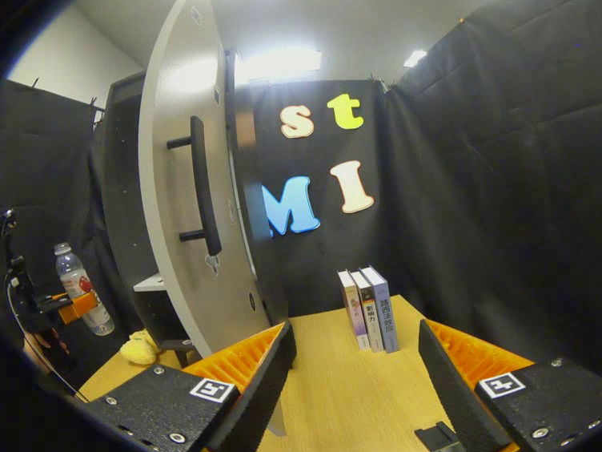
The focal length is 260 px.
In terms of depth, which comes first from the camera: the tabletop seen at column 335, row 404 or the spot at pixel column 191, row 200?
The spot at pixel column 191, row 200 is nearer the lens.
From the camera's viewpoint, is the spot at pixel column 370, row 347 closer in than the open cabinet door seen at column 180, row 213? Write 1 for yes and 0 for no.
0
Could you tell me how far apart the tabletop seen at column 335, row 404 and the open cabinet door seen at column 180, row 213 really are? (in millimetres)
I get 521mm.
